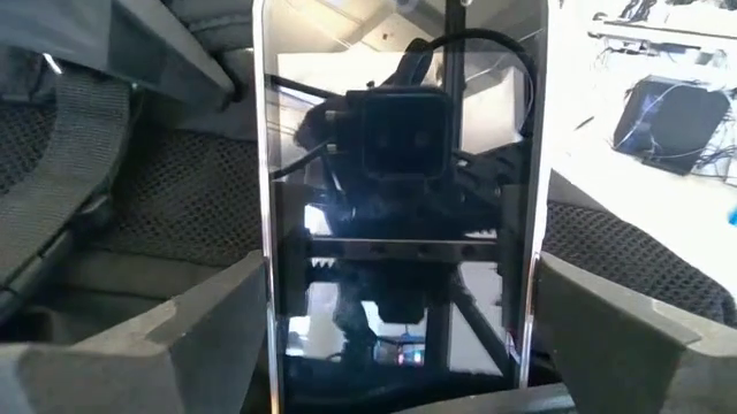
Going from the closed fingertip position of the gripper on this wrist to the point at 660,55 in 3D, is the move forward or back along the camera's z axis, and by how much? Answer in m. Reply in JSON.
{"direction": "forward", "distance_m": 2.186}

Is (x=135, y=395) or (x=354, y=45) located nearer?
(x=135, y=395)

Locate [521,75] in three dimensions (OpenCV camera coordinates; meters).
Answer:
(0.046, -0.040, 0.111)

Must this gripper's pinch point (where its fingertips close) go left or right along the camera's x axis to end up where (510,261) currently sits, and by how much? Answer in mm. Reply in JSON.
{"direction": "right", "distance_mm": 32}

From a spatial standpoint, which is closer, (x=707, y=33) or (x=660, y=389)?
(x=660, y=389)

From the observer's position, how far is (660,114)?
2.216 m

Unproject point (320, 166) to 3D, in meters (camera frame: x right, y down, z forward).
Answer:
(-0.014, -0.013, 0.113)

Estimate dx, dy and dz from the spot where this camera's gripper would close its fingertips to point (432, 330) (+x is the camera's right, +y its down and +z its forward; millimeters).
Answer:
(9, 20, 7)

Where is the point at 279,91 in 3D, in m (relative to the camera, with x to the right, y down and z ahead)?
(-0.027, -0.035, 0.113)

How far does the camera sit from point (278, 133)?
113 millimetres

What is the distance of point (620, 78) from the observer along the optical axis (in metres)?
2.480

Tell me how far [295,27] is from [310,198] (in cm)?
5.2

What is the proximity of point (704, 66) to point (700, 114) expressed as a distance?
0.985ft

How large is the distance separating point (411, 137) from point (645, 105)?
2786mm

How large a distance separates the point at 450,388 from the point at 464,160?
0.233 feet

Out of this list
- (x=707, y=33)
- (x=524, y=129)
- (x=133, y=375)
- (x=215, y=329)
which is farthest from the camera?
(x=707, y=33)

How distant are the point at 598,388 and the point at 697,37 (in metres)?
2.946

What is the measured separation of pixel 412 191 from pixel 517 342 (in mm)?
55

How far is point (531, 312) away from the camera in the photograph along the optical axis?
4.06 inches

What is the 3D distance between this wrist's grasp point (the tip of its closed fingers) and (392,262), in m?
0.006

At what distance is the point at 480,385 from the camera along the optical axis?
4.54 inches

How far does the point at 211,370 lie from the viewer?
0.227 ft

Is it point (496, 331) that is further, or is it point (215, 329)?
point (496, 331)

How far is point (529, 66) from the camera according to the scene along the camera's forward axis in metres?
0.111

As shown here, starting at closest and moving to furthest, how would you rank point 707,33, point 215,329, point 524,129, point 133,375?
point 133,375 < point 215,329 < point 524,129 < point 707,33

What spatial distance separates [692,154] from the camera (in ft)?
7.118

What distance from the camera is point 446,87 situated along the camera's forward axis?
112 millimetres
